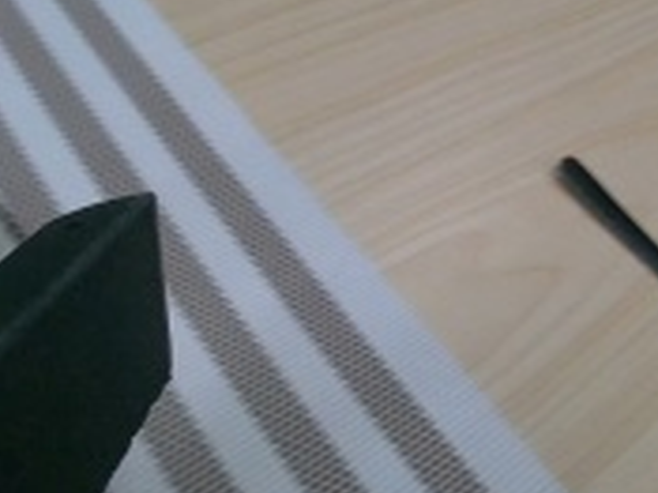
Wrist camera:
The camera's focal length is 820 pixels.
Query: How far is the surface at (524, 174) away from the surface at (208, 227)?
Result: 0.097 m
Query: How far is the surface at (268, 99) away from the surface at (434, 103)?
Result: 0.054 m
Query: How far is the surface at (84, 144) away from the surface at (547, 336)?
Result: 0.142 m
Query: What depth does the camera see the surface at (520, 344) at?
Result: 0.214 m
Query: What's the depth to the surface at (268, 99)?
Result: 0.261 m
